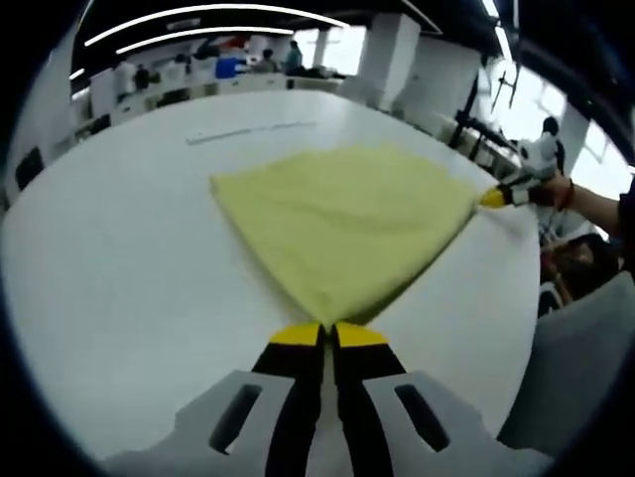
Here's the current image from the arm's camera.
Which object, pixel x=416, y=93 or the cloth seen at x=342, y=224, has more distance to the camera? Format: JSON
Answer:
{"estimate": "pixel x=416, y=93"}
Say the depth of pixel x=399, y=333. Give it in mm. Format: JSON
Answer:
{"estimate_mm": 138}
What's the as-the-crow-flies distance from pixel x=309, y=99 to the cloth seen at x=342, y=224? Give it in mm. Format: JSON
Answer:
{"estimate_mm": 731}
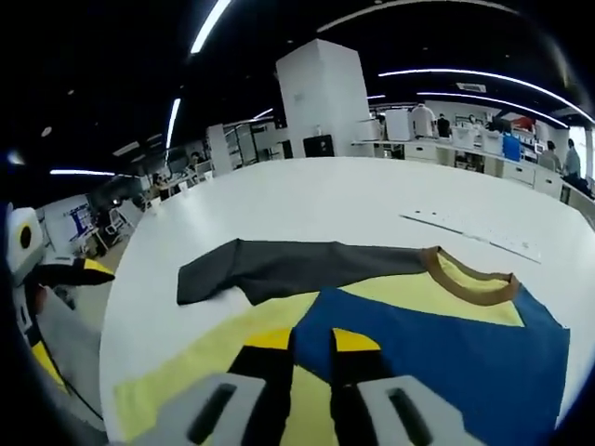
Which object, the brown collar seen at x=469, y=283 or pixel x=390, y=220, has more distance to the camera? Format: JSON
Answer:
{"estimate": "pixel x=390, y=220"}
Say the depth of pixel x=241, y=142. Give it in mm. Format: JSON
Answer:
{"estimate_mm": 5350}
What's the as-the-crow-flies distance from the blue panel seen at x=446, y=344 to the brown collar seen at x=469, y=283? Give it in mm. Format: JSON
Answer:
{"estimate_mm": 88}
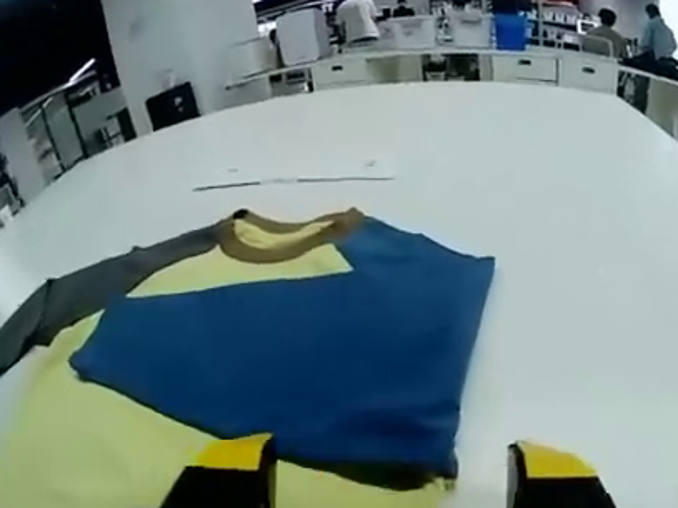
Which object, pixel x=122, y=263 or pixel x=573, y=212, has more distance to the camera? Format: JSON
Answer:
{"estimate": "pixel x=122, y=263"}
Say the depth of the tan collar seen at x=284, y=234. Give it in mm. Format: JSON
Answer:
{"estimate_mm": 303}
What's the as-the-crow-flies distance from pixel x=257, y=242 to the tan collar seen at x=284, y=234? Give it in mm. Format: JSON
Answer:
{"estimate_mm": 24}
